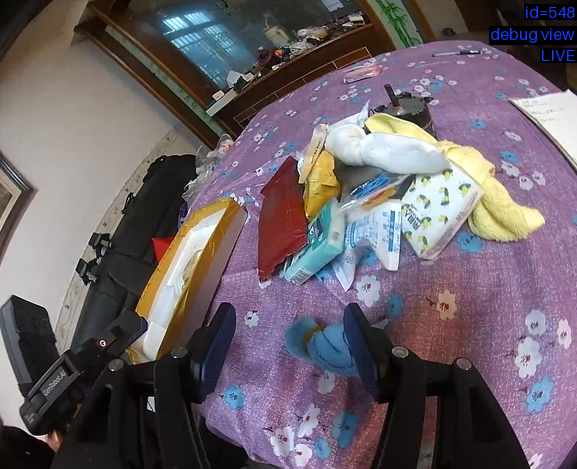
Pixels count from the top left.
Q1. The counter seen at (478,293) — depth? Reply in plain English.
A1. Looking through the camera, the counter seen at (478,293) is about 4.7 in away.

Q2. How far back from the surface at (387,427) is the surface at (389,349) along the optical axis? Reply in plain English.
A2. The surface at (389,349) is farther from the camera than the surface at (387,427) by 1.3 in.

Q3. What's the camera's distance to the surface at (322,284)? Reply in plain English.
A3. The surface at (322,284) sits 8.3 in from the camera.

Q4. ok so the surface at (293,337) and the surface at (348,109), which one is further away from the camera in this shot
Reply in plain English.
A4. Between the surface at (293,337) and the surface at (348,109), the one lying at greater depth is the surface at (348,109).

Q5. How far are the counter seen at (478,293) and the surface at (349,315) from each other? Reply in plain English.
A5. A string stretched from the counter seen at (478,293) to the surface at (349,315) would measure 4.3 in.

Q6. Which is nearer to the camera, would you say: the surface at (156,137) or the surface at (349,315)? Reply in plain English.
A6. In this photo, of the surface at (156,137) and the surface at (349,315), the one closer to the camera is the surface at (349,315).

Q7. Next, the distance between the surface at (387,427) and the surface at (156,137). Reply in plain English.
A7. The distance separating the surface at (387,427) and the surface at (156,137) is roughly 79.4 in.

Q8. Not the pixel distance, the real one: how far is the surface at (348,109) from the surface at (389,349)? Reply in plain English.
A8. From the surface at (348,109) to the surface at (389,349) it is 17.8 in.

